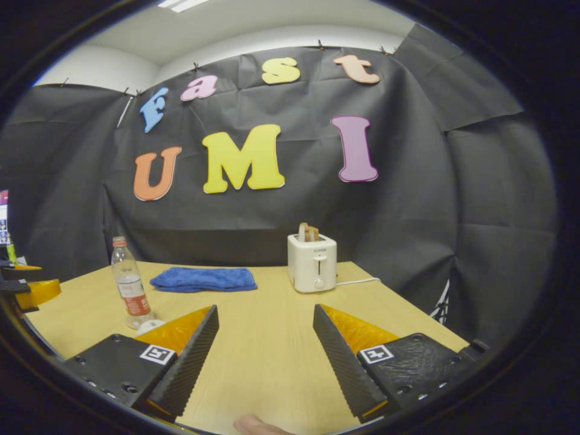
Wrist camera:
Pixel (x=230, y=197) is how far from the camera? 77.3 cm
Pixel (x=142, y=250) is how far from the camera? 79.3 cm
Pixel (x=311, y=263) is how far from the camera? 53.4 cm
